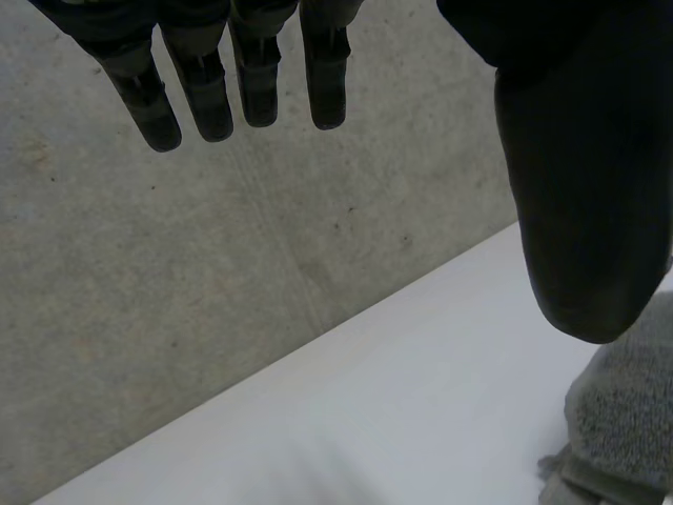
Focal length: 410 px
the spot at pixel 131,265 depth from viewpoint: 59 cm
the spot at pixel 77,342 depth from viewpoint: 56 cm
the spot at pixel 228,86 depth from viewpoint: 63 cm
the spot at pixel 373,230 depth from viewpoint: 73 cm
